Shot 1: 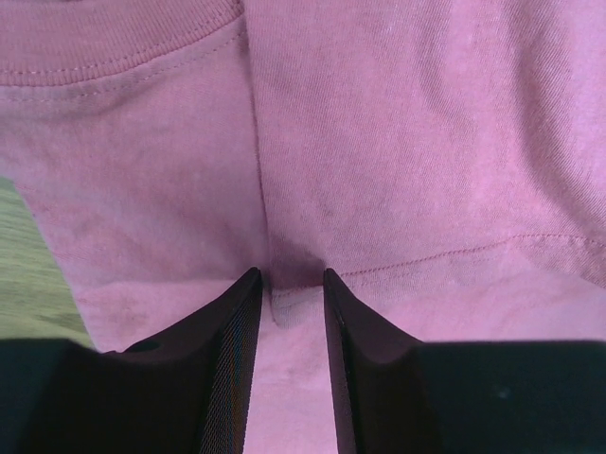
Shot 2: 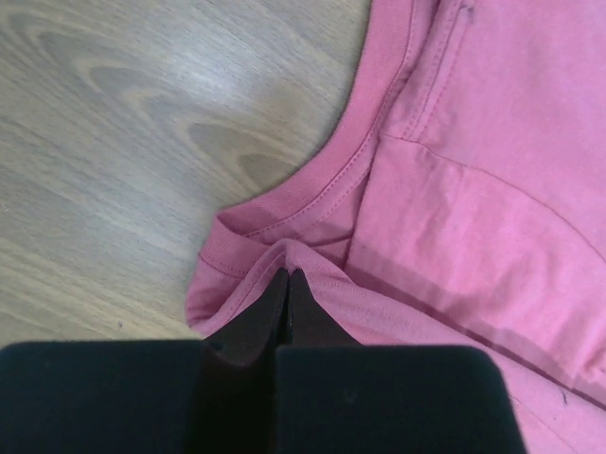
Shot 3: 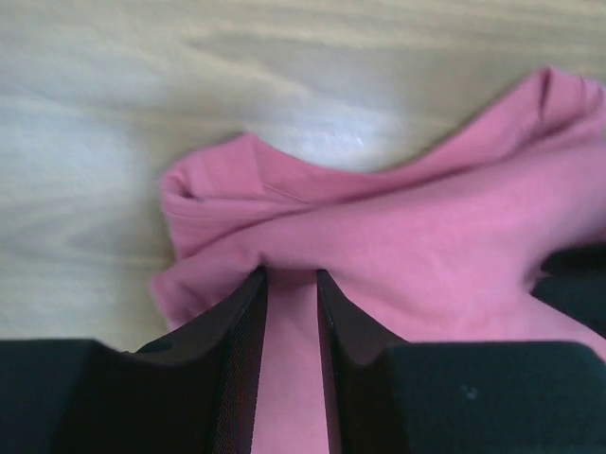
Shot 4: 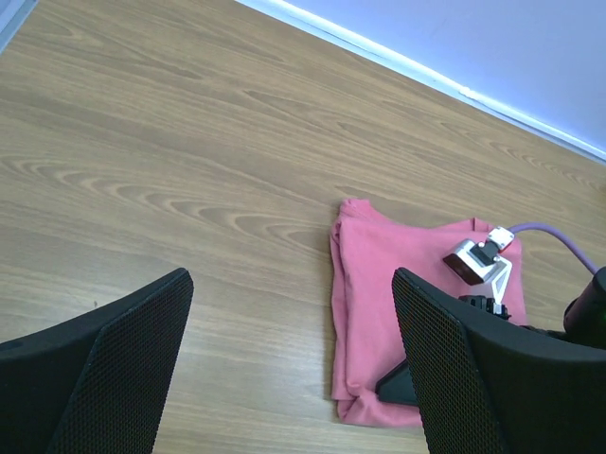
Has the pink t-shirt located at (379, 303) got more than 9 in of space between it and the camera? Yes.
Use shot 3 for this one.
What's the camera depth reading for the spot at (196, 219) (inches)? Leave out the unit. 6
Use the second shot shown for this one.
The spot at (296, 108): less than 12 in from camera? Yes.
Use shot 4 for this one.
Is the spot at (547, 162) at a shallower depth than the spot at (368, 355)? No.
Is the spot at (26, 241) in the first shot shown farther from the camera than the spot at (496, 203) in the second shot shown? No.
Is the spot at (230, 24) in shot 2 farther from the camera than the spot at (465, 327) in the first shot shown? No.
